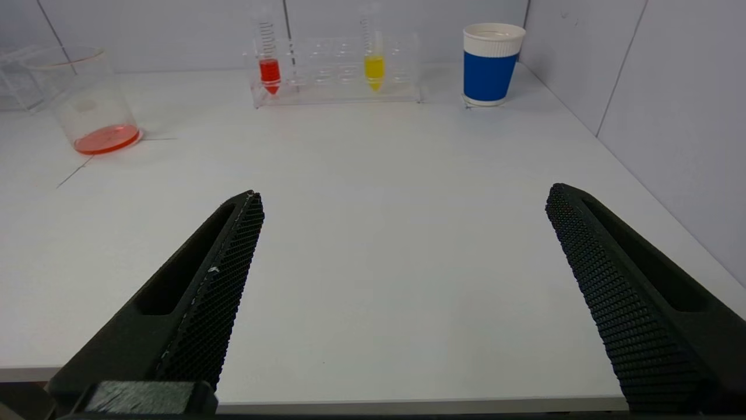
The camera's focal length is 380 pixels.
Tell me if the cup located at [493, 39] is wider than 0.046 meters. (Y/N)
Y
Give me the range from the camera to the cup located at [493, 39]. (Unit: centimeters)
I'd estimate 46 centimeters.
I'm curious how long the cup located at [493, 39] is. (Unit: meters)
0.11 meters.
